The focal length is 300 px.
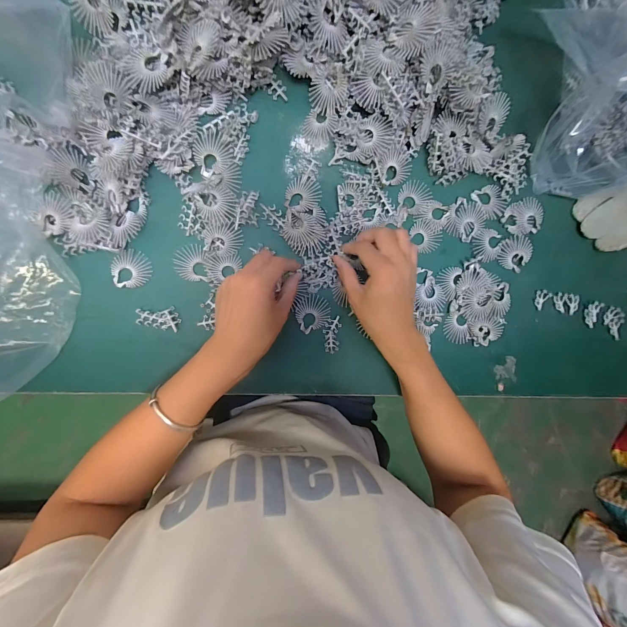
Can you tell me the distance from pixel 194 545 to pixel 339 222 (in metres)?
0.31

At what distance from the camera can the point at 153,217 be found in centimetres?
32.5

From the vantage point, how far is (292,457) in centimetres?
24.6

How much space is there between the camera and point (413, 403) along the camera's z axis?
0.33 meters

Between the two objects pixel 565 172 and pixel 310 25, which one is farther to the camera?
pixel 565 172

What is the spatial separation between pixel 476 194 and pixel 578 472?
1.63 m

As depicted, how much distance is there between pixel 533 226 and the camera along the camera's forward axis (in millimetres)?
373

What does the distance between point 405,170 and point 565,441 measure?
157.7 centimetres

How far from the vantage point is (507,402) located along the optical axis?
1.16 metres

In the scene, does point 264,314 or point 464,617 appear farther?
point 264,314

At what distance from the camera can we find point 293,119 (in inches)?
13.36

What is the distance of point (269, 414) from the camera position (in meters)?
0.37

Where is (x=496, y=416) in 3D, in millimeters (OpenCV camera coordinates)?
(727, 410, 1180)

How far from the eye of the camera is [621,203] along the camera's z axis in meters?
0.36

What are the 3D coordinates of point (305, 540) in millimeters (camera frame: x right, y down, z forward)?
(-5, 144, 187)

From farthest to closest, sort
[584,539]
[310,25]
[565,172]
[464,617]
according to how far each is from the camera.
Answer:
[584,539] → [565,172] → [310,25] → [464,617]

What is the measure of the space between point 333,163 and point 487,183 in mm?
191

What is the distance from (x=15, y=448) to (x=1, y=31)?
121.5 cm

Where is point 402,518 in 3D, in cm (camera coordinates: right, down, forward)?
(6.3, 14.4, 20.9)

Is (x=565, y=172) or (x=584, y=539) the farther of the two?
(x=584, y=539)

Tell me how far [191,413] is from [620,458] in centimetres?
186.6

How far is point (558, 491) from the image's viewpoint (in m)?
1.34

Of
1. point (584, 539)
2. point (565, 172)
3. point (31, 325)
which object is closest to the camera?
point (31, 325)
